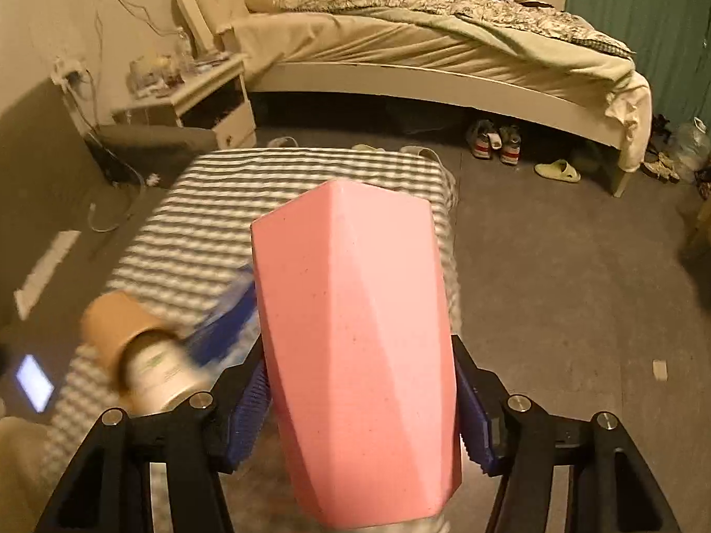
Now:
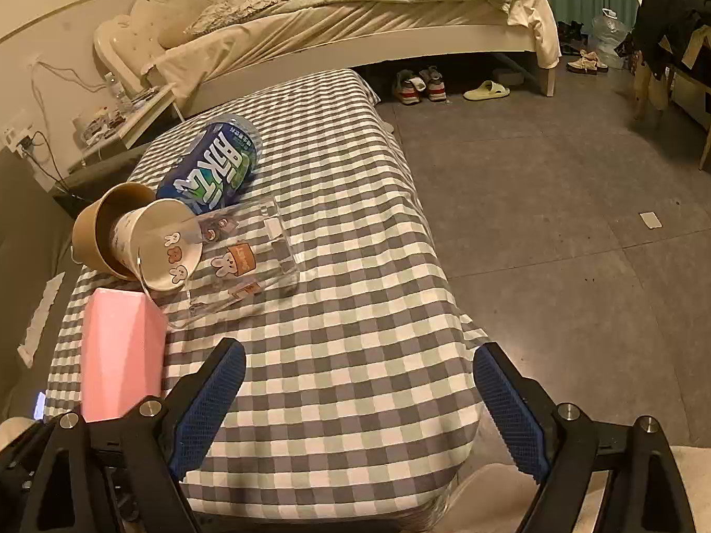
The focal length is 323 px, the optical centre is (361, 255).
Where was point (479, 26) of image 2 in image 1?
[577, 106]
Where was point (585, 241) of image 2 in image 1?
[592, 376]
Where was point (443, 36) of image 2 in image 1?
[538, 103]
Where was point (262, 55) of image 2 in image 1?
[348, 57]
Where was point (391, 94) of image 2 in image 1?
[464, 139]
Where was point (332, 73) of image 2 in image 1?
[419, 160]
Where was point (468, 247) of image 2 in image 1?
[483, 347]
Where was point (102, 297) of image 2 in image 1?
hidden
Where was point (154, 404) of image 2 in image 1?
on the gripper
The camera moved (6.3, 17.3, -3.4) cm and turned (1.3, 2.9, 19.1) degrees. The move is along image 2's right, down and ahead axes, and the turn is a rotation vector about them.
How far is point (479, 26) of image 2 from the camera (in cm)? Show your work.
Same point in image 1: (577, 106)
Lens distortion: too large to triangulate
Depth ≈ 106.3 cm
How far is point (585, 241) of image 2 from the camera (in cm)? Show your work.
Same point in image 1: (592, 376)
Lens distortion: too large to triangulate
Depth ≈ 76.3 cm
